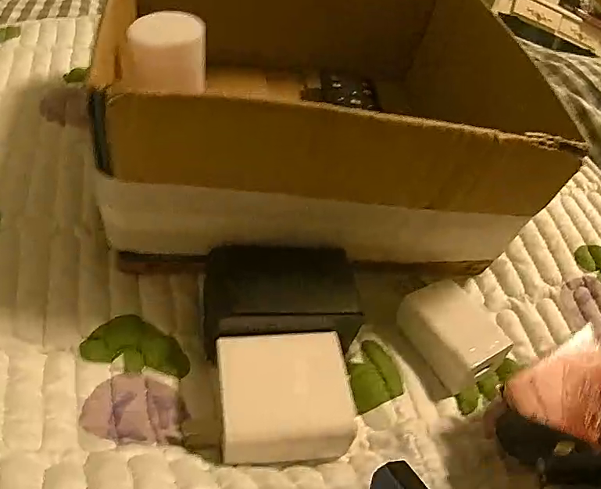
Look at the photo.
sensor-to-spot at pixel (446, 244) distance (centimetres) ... 23.1
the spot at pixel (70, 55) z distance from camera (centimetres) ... 31.5
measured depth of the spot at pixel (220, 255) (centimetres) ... 20.4
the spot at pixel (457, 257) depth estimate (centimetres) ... 24.5
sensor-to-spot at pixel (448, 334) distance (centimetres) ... 22.1
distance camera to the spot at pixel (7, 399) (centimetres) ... 15.0
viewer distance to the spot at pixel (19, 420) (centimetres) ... 14.5
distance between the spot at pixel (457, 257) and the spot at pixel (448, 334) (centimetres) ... 4.4
